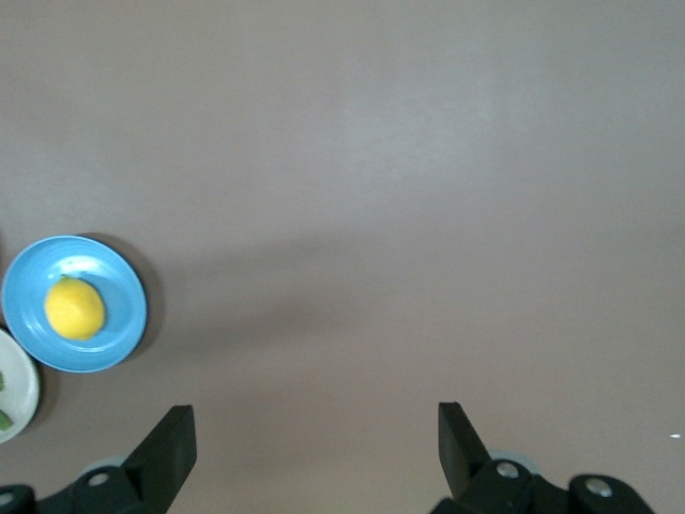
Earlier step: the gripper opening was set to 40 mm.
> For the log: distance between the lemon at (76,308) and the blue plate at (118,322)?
2.5 inches
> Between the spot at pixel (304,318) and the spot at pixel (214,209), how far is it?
7.9 inches
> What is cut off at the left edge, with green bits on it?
a white plate
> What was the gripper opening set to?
40 mm
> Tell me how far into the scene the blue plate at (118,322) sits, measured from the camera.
23.1 inches
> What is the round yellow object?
a lemon
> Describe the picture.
A blue plate holding a lemon and part of a white plate with green items sit at the left of a plain beige surface, with two black gripper fingers at the bottom.
